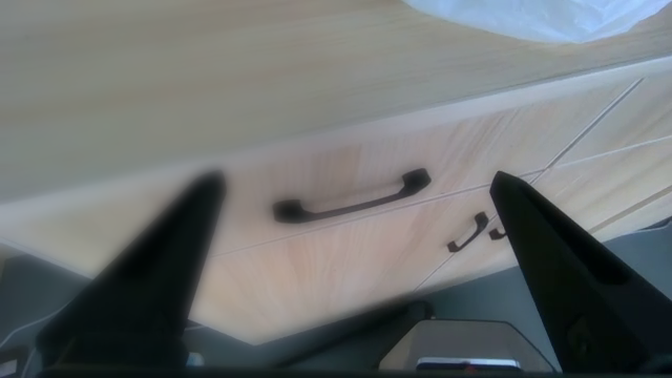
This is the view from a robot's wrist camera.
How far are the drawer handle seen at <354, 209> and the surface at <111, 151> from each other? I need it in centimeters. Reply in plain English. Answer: The surface at <111, 151> lies at a distance from the drawer handle seen at <354, 209> of about 15.3 centimeters.
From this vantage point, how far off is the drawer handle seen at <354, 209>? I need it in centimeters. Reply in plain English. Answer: The drawer handle seen at <354, 209> lies at roughly 25.1 centimeters from the camera.
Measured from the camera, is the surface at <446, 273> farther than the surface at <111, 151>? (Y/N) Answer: Y.
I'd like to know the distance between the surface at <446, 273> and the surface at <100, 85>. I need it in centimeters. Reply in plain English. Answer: The Euclidean distance from the surface at <446, 273> to the surface at <100, 85> measures 70.6 centimeters.
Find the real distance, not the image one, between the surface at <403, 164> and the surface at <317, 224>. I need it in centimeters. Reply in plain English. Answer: The surface at <403, 164> and the surface at <317, 224> are 9.5 centimeters apart.
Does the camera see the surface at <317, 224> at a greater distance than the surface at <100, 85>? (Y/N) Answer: Y.
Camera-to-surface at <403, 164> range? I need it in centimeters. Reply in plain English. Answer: Seen from the camera, the surface at <403, 164> lies at a depth of 24.3 centimeters.
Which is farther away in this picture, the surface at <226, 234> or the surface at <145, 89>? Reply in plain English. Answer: Depth comparison of the surface at <226, 234> and the surface at <145, 89>: the farther is the surface at <226, 234>.
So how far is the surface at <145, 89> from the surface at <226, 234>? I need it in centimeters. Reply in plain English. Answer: The distance separating the surface at <145, 89> and the surface at <226, 234> is roughly 11.7 centimeters.
